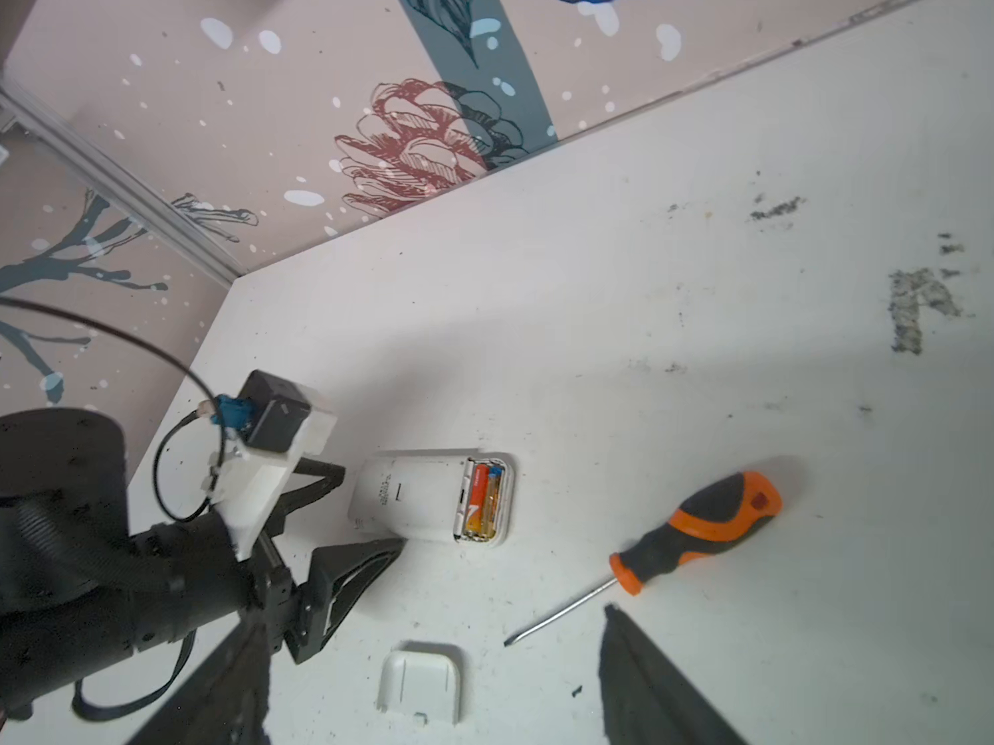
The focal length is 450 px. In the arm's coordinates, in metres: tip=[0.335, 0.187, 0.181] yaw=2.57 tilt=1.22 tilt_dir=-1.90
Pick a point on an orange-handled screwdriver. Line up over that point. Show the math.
Orange-handled screwdriver: at (698, 523)
Spot straight below the gripper: (634, 698)
Offset right in the picture ≈ 0.051 m
Offset up in the picture ≈ 0.058 m
Picture right, in the arm's axes = (cos(yaw), sin(yaw)) = (cos(2.57), sin(2.57)) = (-0.841, 0.541)
Picture up, in the arm's axes = (-sin(yaw), cos(yaw)) = (-0.541, -0.841)
Move = offset right × picture right + offset up × picture up = 0.051 × (-0.841, 0.541) + 0.058 × (-0.541, -0.841) = (-0.074, -0.021) m
Goal = tip + move = (0.335, 0.187) + (-0.074, -0.021) = (0.261, 0.166) m
Length of the move = √((-0.074)² + (-0.021)²) = 0.077 m
Already lined up (within 0.02 m)? 0.077 ≥ 0.02, so no
